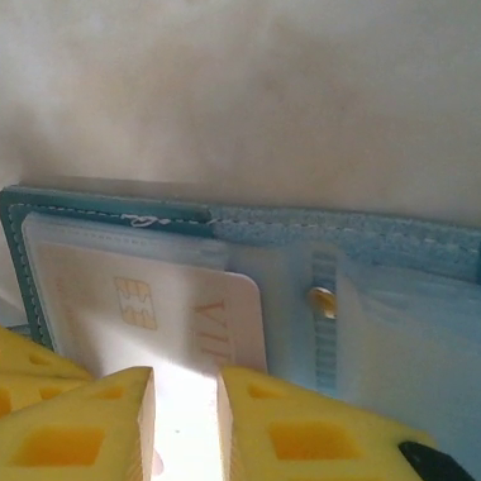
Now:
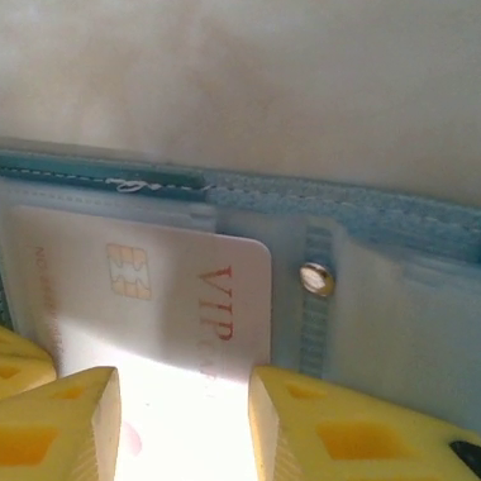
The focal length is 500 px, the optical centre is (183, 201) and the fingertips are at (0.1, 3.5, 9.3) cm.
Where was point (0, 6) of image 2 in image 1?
[63, 19]
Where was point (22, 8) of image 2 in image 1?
[84, 19]
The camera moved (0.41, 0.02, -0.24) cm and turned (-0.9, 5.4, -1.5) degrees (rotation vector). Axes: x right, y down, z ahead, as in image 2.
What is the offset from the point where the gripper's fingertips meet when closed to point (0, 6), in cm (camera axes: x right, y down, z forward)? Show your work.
Match in image 1: (63, 19)
Lens distortion: small
With the camera's turn undone = (63, 19) rotated by (0.9, -5.4, 1.5) degrees = (16, 1)
Shift in x = 16 - 0 = 16 px
Pixels from centre = 16 - 183 = -167 px
Depth = (focal length · move right - pixels from centre · move ahead) / shift = (500 · 0.41 - (-167) · (-0.24)) / 16 = (205 - 40.08) / 16 = 164.92 / 16 = 10.3 cm
Right of the camera = (x - centre x) · depth / focal length = (0 - 183) · 10.3 / 500 = -3.8 cm
Down from the camera = (y - centre y) · depth / focal length = (6 - 201) · 10.3 / 500 = -4.0 cm
From the fingertips = (right, down, depth) - fingertips = (-3.8, -4.0, 10.3) - (0.1, 3.5, 9.3) = (-3.9, -7.5, 1.0) cm
Between the fingers? no
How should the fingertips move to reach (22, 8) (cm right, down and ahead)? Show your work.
Match in image 1: (84, 19)
Lens distortion: small, but there's too little parallax to triangulate reliably
Estimated depth ≈ 9.1 cm
Right of the camera = (x - centre x) · depth / focal length = (22 - 183) · 9.1 / 500 = -2.9 cm
Down from the camera = (y - centre y) · depth / focal length = (8 - 201) · 9.1 / 500 = -3.5 cm
From the fingertips = (right, down, depth) - fingertips = (-2.9, -3.5, 9.1) - (0.1, 3.5, 9.3) = (-3.0, -7.0, -0.2) cm
Between the fingers? no
